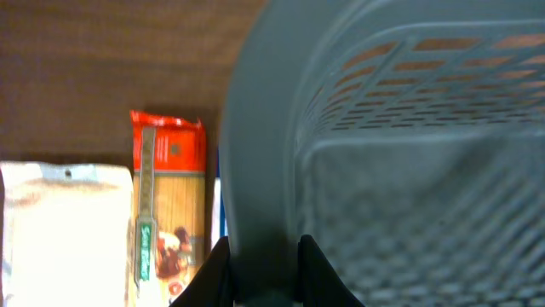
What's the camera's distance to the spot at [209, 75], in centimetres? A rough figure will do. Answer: 36 cm.
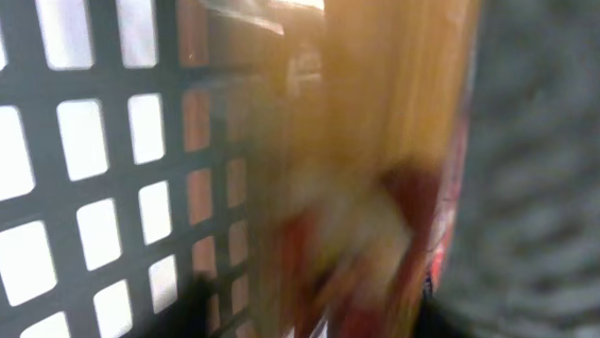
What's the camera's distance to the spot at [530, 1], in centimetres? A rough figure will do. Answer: 17 cm.
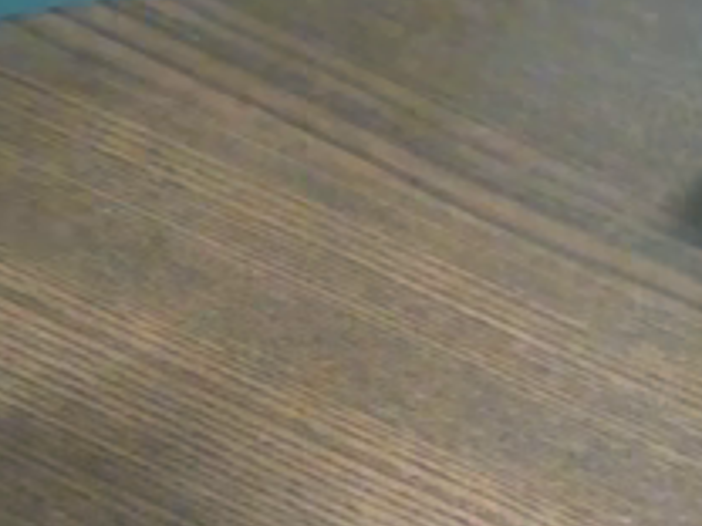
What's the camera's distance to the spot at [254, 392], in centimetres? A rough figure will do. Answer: 21 cm.
